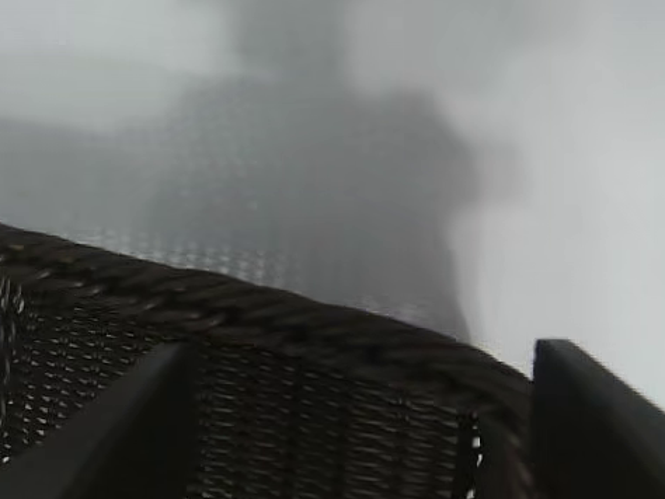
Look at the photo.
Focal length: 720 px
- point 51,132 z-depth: 39.5 cm
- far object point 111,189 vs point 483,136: point 111,189
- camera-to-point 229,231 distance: 35.9 cm
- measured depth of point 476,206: 32.5 cm
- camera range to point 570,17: 31.5 cm
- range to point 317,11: 35.3 cm
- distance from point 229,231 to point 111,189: 7.2 cm
